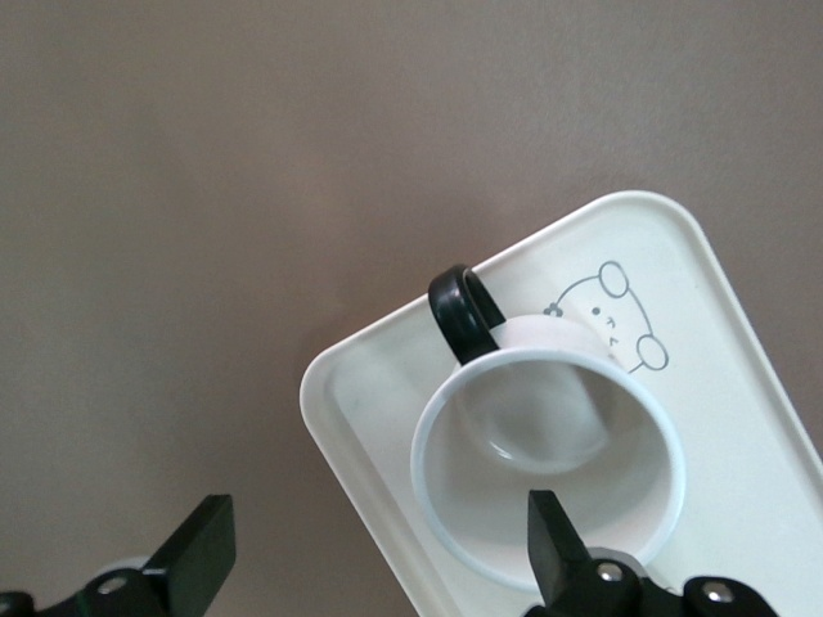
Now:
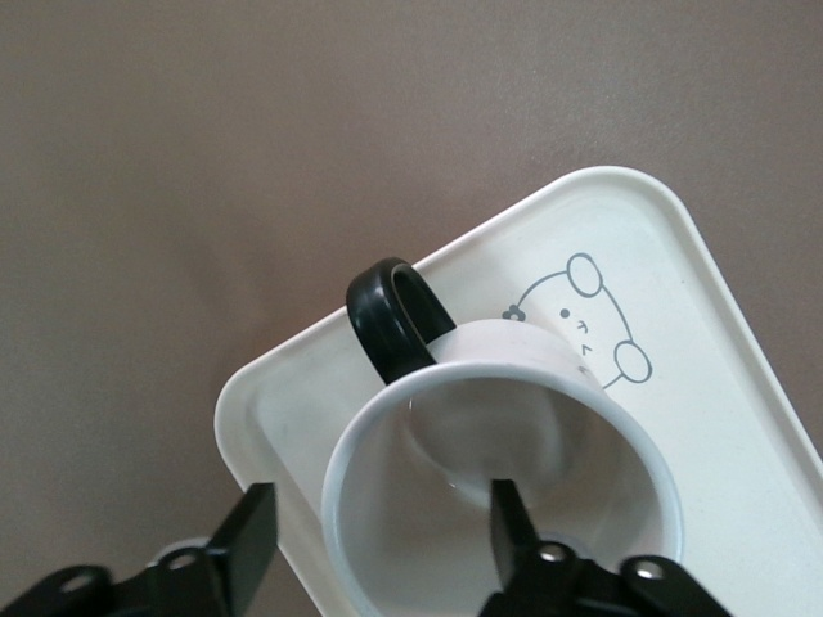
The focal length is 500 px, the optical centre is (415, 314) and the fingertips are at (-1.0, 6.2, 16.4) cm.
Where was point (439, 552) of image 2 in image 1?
[492, 501]
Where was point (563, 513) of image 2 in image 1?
[591, 475]
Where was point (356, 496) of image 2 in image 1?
[432, 460]
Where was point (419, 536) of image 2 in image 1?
[475, 489]
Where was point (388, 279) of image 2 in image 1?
[462, 281]
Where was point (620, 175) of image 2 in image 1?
[647, 198]
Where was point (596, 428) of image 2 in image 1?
[620, 406]
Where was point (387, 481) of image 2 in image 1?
[449, 443]
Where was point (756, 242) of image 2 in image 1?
[760, 255]
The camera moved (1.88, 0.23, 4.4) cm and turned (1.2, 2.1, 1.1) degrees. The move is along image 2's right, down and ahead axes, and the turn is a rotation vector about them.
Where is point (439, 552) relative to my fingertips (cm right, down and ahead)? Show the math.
In image 1: (492, 501)
Lens distortion: small
With the camera's turn undone = (492, 501) rotated by (-1.2, -2.1, -1.1) degrees = (478, 511)
Shift in y = 511 - 552 = -41 px
Pixels from centre = 511 - 314 = 197 px
Depth = (focal length * move down - pixels from centre * move ahead) / shift = (500 * 0.23 - 197 * 4.4) / (-41) = (115 - 866.8) / (-41) = -751.8 / (-41) = 18.3 cm
Right of the camera = (x - centre x) * depth / focal length = (439 - 415) * 18.3 / 500 = 0.9 cm
Down from the camera = (y - centre y) * depth / focal length = (552 - 314) * 18.3 / 500 = 8.7 cm
From the fingertips = (right, down, depth) - fingertips = (0.9, 8.7, 18.3) - (-1.0, 6.2, 16.4) = (1.9, 2.5, 1.9) cm
Between the fingers? no
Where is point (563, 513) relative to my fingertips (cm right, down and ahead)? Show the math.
In image 1: (591, 475)
Lens distortion: small
With the camera's turn undone = (591, 475) rotated by (-1.2, -2.1, -1.1) degrees = (575, 481)
Shift in y = 481 - 513 = -32 px
Pixels from centre = 481 - 314 = 167 px
Depth = (focal length * move down - pixels from centre * move ahead) / shift = (500 * 0.23 - 167 * 4.4) / (-32) = (115 - 734.8) / (-32) = -619.8 / (-32) = 19.4 cm
Right of the camera = (x - centre x) * depth / focal length = (563 - 415) * 19.4 / 500 = 5.7 cm
Down from the camera = (y - centre y) * depth / focal length = (513 - 314) * 19.4 / 500 = 7.7 cm
From the fingertips = (right, down, depth) - fingertips = (5.7, 7.7, 19.4) - (-1.0, 6.2, 16.4) = (6.7, 1.5, 3.0) cm
Between the fingers? no
